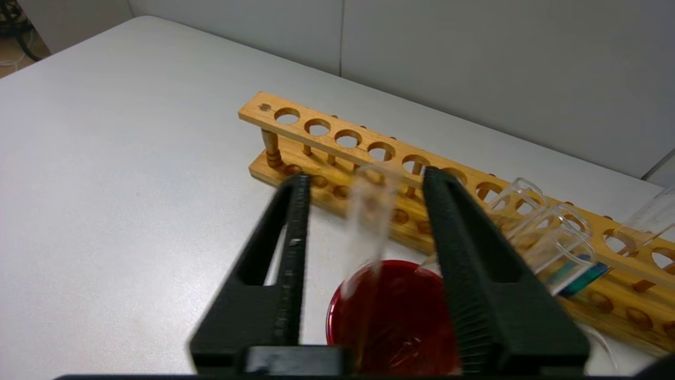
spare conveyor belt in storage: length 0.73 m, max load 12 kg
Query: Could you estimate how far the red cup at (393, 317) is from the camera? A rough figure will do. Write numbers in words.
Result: Two hundred twenty-five millimetres
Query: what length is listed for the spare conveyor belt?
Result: 0.73 m
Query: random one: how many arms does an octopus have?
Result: An octopus has eight arms.
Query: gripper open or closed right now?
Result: Open, at least partly
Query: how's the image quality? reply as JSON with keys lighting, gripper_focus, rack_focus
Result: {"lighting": "adequate", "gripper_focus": "blurry", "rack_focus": "fairly sharp"}
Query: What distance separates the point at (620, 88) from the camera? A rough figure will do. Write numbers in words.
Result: Three hundred forty-five millimetres
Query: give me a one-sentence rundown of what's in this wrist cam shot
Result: A gripper with dark fingers is over a white table with a clear tube between them, near a red round container and a wooden rack with several clear tubes at its right side.
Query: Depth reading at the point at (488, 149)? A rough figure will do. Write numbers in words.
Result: Four hundred twelve millimetres
